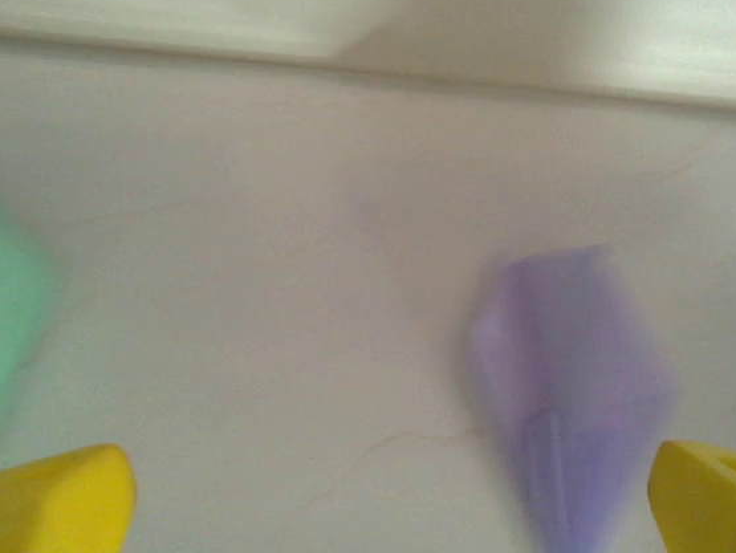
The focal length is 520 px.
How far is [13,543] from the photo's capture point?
6.7 centimetres

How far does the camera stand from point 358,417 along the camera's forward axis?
308 mm

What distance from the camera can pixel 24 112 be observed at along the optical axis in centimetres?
41.9

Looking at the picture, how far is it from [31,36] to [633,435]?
57.5 cm

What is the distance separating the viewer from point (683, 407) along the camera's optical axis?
0.318 m

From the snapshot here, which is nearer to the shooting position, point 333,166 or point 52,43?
point 333,166

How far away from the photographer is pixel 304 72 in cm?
45.5

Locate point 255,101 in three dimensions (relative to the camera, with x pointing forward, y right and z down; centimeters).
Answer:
(43.6, -9.4, -14.6)

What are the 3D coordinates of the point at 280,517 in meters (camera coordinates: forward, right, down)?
(0.279, -0.047, 0.129)

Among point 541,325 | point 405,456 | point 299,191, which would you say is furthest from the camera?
point 299,191

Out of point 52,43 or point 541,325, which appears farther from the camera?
point 52,43

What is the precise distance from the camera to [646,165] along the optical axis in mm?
420

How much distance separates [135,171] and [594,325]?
348 millimetres

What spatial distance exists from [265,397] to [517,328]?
16.6 cm

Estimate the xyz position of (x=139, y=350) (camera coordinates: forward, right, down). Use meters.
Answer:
(0.323, -0.140, 0.046)

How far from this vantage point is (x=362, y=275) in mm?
356

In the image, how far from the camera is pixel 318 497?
0.934 feet

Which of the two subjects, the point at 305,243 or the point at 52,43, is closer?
the point at 305,243

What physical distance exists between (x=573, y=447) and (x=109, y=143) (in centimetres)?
39.5

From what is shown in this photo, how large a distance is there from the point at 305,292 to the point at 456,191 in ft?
0.463

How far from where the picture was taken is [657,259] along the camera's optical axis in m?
0.374

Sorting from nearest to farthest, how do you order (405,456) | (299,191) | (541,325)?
1. (405,456)
2. (541,325)
3. (299,191)

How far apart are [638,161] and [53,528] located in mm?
457
